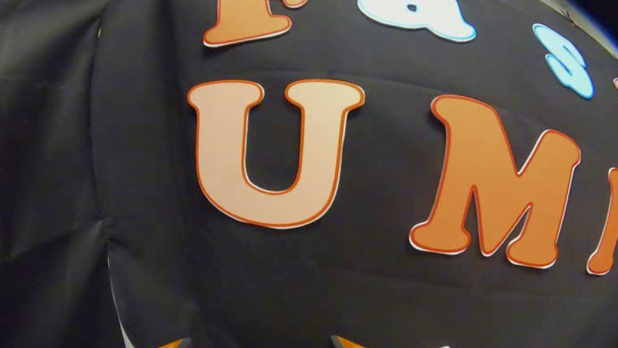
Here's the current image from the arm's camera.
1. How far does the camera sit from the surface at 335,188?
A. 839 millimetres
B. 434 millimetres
B
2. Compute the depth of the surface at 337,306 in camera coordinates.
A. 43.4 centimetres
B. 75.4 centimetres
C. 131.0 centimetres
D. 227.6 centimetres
A
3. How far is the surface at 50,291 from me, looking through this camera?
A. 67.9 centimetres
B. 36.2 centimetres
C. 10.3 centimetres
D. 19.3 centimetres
B
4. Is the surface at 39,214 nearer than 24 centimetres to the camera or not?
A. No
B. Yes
A
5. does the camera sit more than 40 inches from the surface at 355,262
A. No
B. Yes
A
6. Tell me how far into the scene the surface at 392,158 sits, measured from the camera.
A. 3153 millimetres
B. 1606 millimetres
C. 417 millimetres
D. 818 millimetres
C
